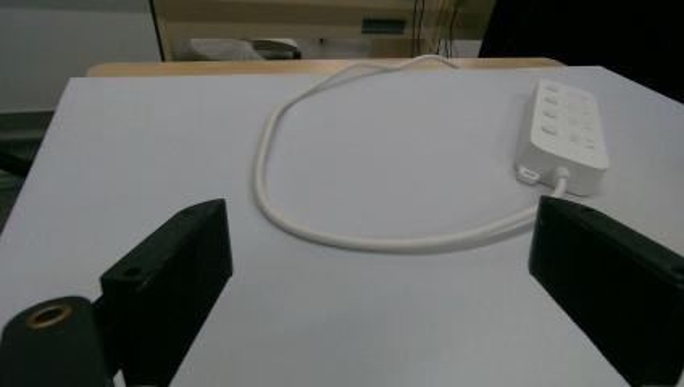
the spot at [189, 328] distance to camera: 0.078 meters
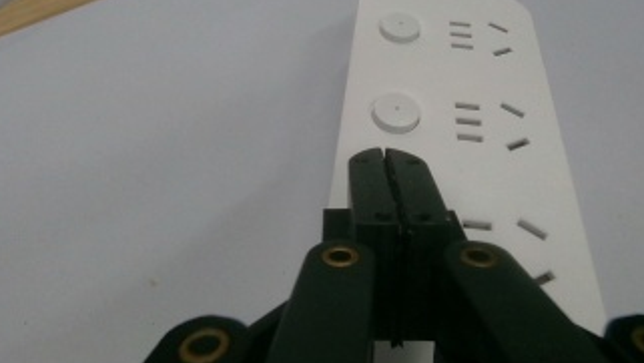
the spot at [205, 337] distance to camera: 0.062 meters
